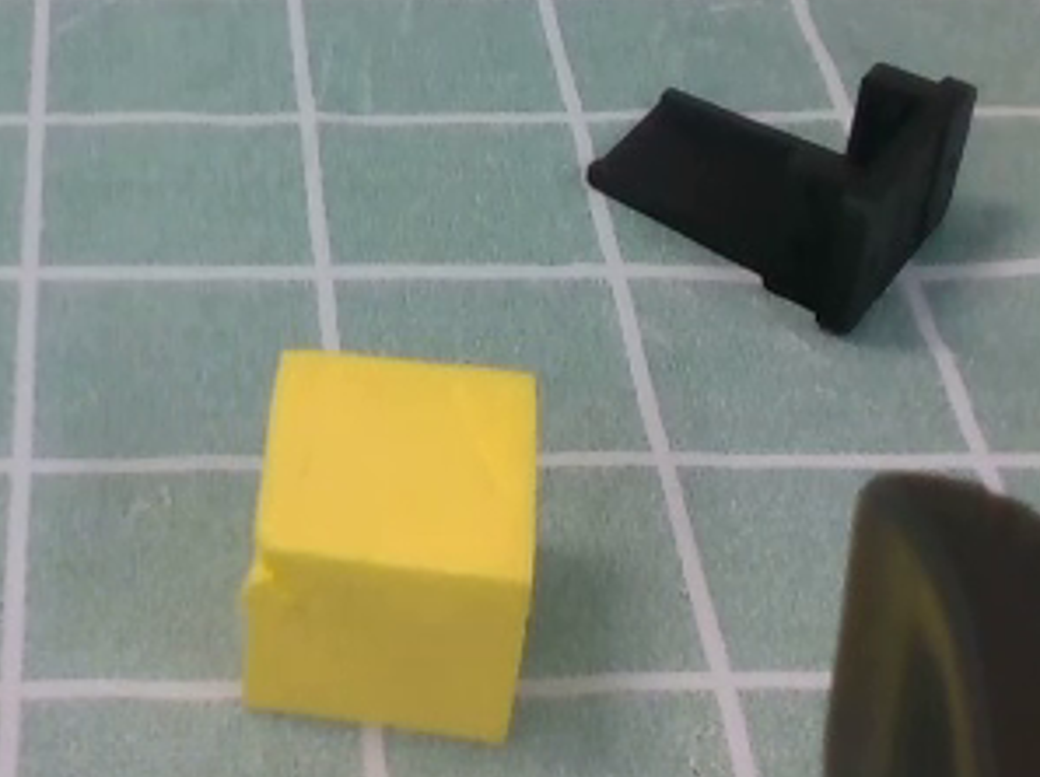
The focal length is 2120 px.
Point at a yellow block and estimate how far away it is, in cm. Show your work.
Position in the image: (393, 540)
Edge pixels: (370, 727), (418, 363)
Size in the image = √((418 - 370)² + (727 - 363)²) = 367 px
Real size ≈ 4.8 cm
Depth = focal length × real size / size in the image = 2120 × 4.8 / 367 = 27.7 cm
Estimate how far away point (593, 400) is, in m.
0.326
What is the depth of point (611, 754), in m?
0.279
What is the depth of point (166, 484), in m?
0.312
